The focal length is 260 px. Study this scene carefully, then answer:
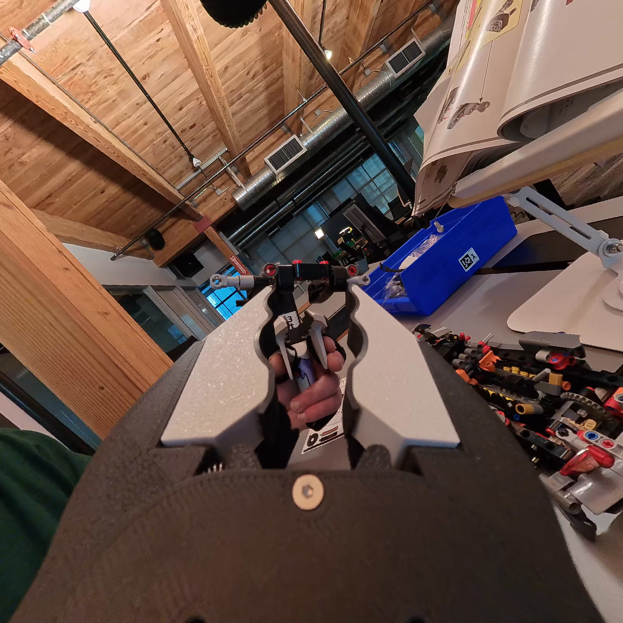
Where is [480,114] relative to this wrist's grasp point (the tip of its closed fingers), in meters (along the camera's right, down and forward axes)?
(0.147, -0.156, 0.075)

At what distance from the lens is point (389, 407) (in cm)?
7.0

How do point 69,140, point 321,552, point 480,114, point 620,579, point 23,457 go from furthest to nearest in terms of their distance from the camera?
point 69,140, point 23,457, point 480,114, point 620,579, point 321,552

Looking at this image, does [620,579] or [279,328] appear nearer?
[620,579]

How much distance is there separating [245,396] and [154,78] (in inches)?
152.11

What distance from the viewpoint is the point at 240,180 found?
15.968ft

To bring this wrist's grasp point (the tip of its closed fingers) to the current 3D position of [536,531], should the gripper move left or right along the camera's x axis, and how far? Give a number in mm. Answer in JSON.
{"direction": "right", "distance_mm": 41}

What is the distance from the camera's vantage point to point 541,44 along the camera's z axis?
169 millimetres

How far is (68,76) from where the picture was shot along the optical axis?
2.169m

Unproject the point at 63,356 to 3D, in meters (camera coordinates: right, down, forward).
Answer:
(-0.573, 0.105, 0.605)

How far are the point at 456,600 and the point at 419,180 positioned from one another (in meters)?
0.393

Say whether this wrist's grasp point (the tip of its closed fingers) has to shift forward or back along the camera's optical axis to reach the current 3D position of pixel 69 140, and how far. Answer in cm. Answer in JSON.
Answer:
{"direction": "forward", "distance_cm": 241.1}

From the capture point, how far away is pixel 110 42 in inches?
85.47

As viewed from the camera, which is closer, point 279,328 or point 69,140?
point 279,328

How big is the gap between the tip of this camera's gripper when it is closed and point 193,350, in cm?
8.1

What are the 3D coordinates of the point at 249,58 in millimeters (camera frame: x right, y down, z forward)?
(-759, -3106, 3210)

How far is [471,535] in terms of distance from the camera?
0.145 feet

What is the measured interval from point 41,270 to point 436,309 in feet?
2.847

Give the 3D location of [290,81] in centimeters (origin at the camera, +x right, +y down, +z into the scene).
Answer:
(-30.0, -335.0, 380.4)

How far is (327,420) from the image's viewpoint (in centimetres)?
30.5

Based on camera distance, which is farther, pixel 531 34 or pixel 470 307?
pixel 470 307

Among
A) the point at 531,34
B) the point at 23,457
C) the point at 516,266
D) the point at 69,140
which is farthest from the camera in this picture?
the point at 69,140

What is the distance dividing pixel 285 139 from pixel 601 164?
14.095ft

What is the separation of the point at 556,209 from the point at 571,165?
123 mm

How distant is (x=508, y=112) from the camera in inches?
7.28

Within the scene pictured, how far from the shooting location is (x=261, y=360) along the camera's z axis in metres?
0.084

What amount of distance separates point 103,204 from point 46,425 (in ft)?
13.501
